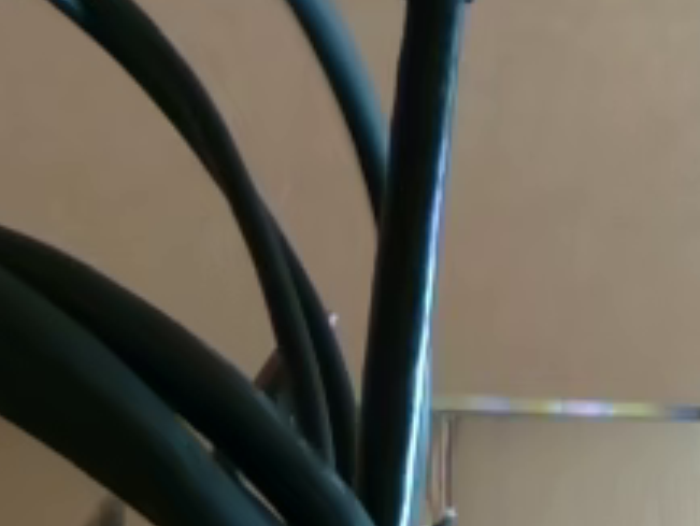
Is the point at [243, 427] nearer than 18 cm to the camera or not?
yes
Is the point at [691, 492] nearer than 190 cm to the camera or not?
yes
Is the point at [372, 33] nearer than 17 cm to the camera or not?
no
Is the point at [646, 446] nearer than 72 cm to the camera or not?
no
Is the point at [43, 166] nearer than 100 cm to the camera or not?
yes
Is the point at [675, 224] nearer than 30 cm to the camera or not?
no
